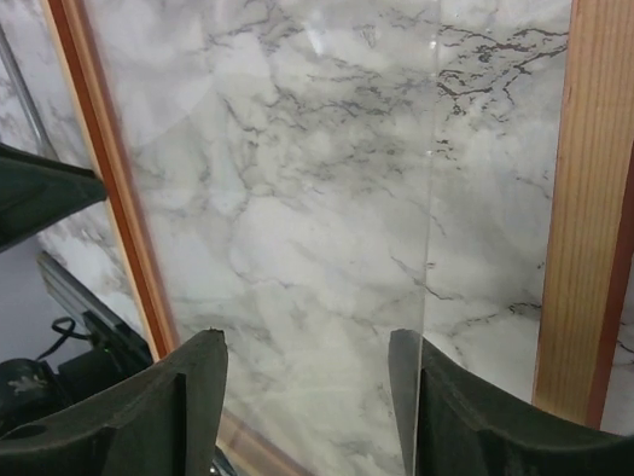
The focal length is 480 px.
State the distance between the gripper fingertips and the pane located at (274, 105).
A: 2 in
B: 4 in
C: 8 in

B: 4 in

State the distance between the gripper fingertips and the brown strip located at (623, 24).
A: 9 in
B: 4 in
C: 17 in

B: 4 in

